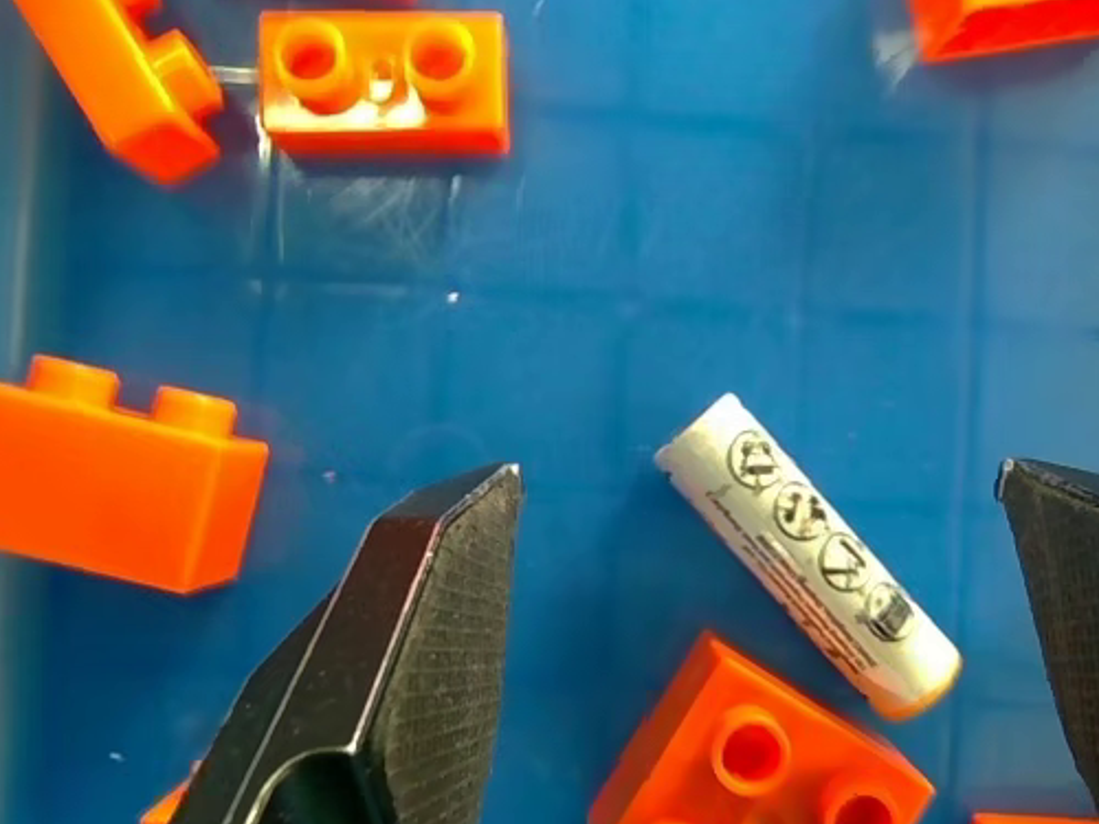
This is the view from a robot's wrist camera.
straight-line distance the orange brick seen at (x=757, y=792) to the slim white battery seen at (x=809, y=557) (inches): 1.3
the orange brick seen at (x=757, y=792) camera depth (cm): 11.2
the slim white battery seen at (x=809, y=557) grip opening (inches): 0.6
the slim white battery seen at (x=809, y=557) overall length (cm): 5.2
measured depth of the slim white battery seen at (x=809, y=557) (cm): 12.0
